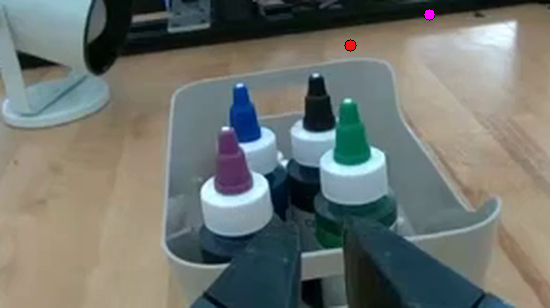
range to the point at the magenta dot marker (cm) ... 76.9
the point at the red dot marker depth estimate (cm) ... 70.0
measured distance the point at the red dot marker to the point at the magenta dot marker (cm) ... 13.6
